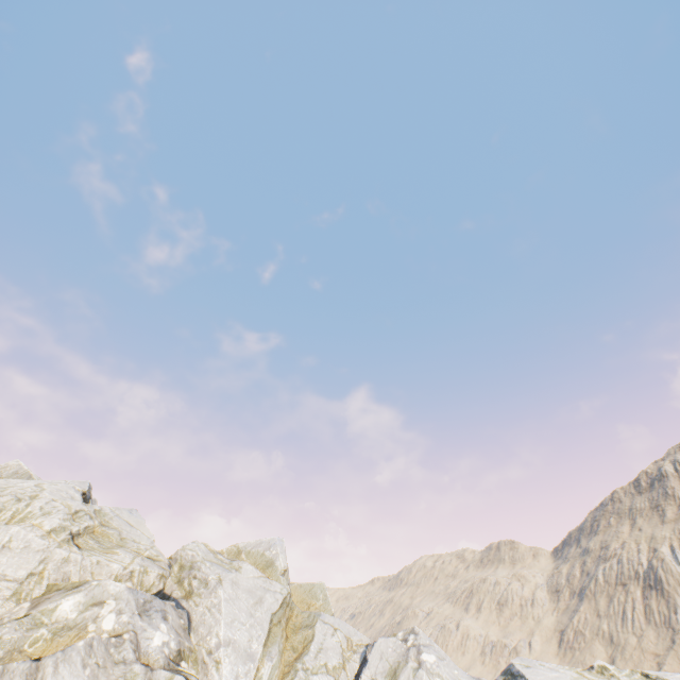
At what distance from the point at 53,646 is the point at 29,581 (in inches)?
131

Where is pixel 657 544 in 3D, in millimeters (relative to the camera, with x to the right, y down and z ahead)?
(59175, 38162, 63438)

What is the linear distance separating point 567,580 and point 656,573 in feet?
76.7

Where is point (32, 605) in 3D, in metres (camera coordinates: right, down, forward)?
(-13.26, 11.43, 14.66)

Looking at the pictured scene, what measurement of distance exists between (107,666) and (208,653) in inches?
156

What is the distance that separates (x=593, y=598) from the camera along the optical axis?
208ft

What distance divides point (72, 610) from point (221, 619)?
6.36 meters

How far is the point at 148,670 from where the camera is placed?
13672mm

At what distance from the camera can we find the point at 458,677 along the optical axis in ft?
52.4

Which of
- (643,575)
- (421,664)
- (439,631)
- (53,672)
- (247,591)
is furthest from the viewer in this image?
(439,631)

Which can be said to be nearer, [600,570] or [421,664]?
[421,664]

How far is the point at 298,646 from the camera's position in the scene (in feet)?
60.2

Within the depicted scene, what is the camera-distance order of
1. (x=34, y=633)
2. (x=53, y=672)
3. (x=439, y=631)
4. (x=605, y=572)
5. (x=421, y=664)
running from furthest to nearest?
(x=439, y=631)
(x=605, y=572)
(x=421, y=664)
(x=34, y=633)
(x=53, y=672)

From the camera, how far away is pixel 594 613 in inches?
2366

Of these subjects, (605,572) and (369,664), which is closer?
(369,664)

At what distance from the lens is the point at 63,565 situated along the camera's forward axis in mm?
16312

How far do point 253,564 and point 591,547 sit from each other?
302 feet

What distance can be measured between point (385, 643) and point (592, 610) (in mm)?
69361

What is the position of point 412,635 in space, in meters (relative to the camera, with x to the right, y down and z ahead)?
(3.88, 15.77, 18.12)

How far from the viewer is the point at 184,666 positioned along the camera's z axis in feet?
48.5

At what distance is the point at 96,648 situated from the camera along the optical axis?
13.5 m

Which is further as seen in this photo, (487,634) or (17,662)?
(487,634)

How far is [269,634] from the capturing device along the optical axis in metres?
17.6
